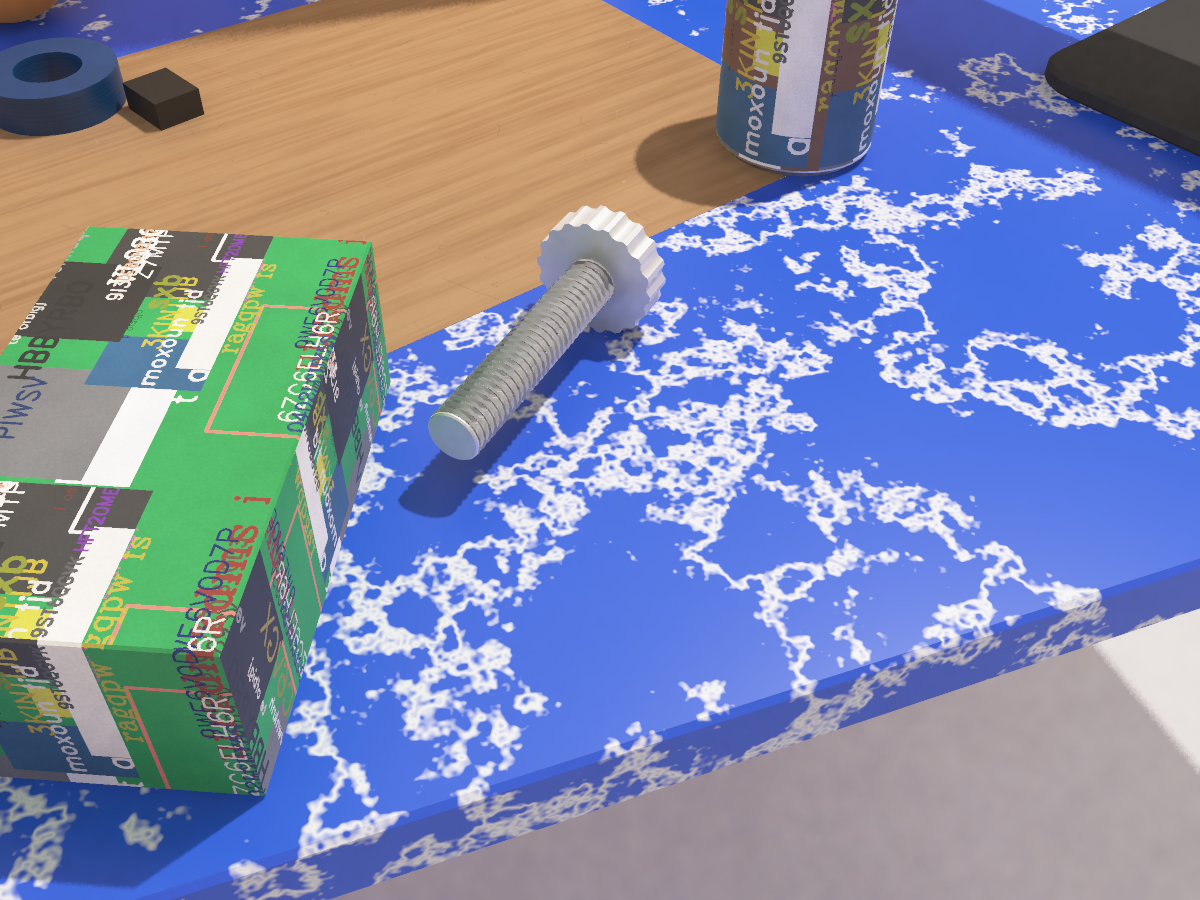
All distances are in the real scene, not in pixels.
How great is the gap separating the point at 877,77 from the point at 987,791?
728 millimetres

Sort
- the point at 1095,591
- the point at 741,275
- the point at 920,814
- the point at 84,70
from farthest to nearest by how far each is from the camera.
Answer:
1. the point at 920,814
2. the point at 84,70
3. the point at 741,275
4. the point at 1095,591

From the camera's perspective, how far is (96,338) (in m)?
0.368

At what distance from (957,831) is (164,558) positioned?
88.7 centimetres

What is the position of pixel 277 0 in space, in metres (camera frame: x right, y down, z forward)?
(-0.183, -0.254, 0.692)

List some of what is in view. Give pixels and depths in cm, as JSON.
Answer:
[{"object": "bolt", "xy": [587, 286], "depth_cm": 44.6}, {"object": "block", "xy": [163, 98], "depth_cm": 57.8}]

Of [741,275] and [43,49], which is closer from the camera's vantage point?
[741,275]

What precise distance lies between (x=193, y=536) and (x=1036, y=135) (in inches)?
18.04

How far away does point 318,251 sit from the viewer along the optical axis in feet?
1.323

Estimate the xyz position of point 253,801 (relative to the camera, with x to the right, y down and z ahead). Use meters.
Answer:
(-0.093, 0.094, 0.327)

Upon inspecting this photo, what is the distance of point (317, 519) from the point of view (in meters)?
0.362

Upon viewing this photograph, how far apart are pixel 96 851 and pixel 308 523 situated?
102 mm

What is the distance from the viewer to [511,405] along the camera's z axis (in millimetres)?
406

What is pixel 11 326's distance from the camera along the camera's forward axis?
0.473 metres

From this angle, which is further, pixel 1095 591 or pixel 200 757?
pixel 1095 591

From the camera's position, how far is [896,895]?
99.1cm

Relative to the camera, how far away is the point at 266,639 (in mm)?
320

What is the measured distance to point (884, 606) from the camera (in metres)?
0.379
